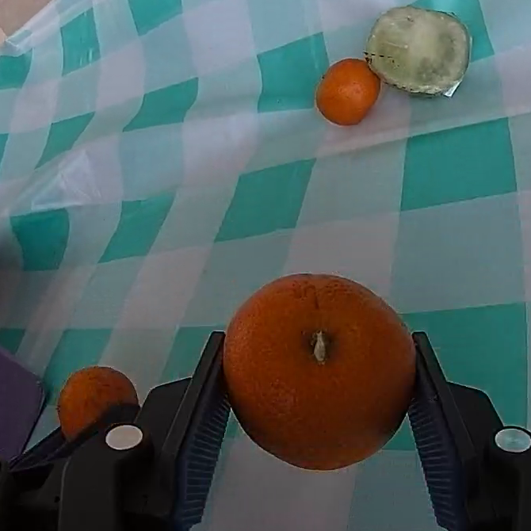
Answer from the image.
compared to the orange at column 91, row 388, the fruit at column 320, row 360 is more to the right in this shot.
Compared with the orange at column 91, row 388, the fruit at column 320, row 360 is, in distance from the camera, closer.
